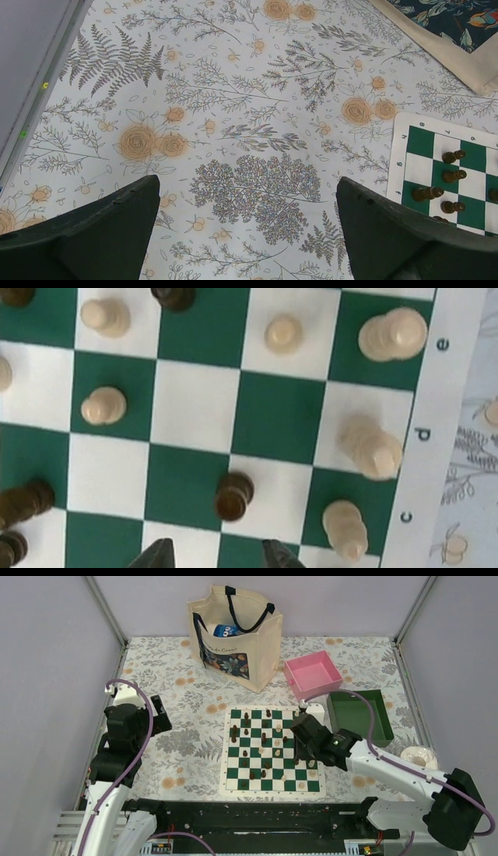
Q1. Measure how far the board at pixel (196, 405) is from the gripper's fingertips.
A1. I estimate 3.7 inches.

